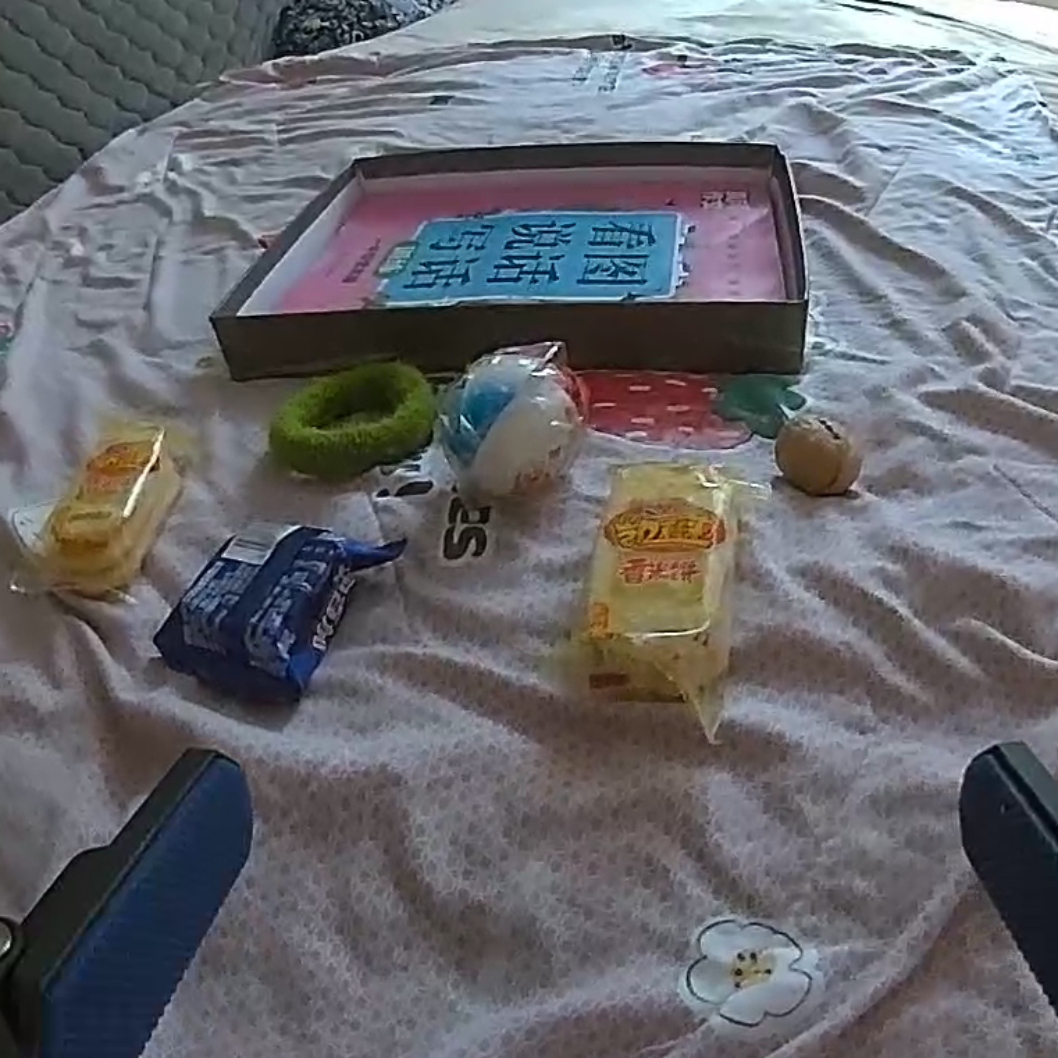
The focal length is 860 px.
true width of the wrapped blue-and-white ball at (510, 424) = 2.0 in
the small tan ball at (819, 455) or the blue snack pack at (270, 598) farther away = the small tan ball
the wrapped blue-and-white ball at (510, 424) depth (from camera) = 11.2 in
